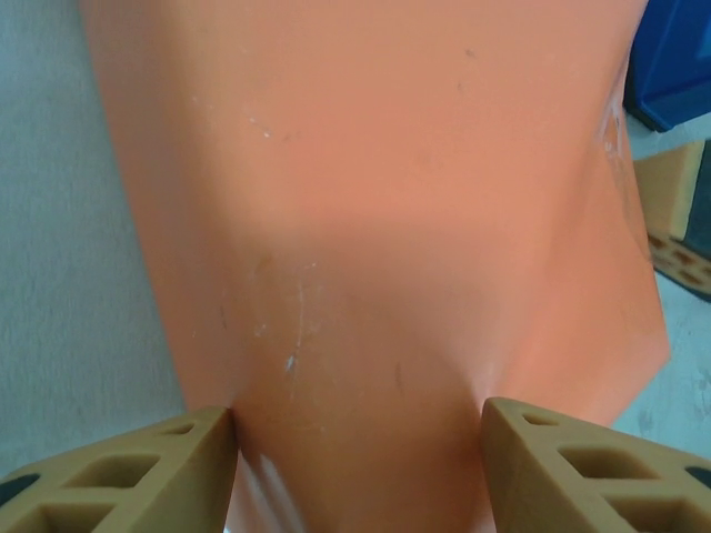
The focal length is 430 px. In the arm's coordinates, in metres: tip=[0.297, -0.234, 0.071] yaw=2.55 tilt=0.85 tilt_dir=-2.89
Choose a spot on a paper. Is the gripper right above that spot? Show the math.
Paper: pixel (367, 222)
Spot straight below the gripper: (354, 421)
Error right in the image ≈ -0.008 m, after correcting for the viewing angle (in raw pixels, the point is right of the landing spot)
Error up in the image ≈ 0.040 m
Image right, in the arm's axes = (cos(yaw), sin(yaw)) = (cos(2.55), sin(2.55)) = (-0.830, 0.558)
Image up, in the arm's axes = (-sin(yaw), cos(yaw)) = (-0.558, -0.830)
Move = error right × image right + error up × image up = -0.008 × (-0.830, 0.558) + 0.040 × (-0.558, -0.830) = (-0.016, -0.038) m
Goal = tip + move = (0.297, -0.234) + (-0.016, -0.038) = (0.281, -0.272) m
Distance to move = √((-0.016)² + (-0.038)²) = 0.041 m
Lined up (within 0.02 m)? 0.041 ≥ 0.02, so no
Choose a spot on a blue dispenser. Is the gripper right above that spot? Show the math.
Blue dispenser: pixel (678, 57)
Spot straight below the gripper: (354, 421)
Error right in the image ≈ 0.282 m
Error up in the image ≈ 0.203 m
Image right, in the arm's axes = (cos(yaw), sin(yaw)) = (cos(2.55), sin(2.55)) = (-0.830, 0.558)
Image up, in the arm's axes = (-sin(yaw), cos(yaw)) = (-0.558, -0.830)
Move = error right × image right + error up × image up = 0.282 × (-0.830, 0.558) + 0.203 × (-0.558, -0.830) = (-0.347, -0.011) m
Goal = tip + move = (0.297, -0.234) + (-0.347, -0.011) = (-0.050, -0.245) m
Distance to move = √((-0.347)² + (-0.011)²) = 0.347 m
Lined up (within 0.02 m)? 0.347 ≥ 0.02, so no
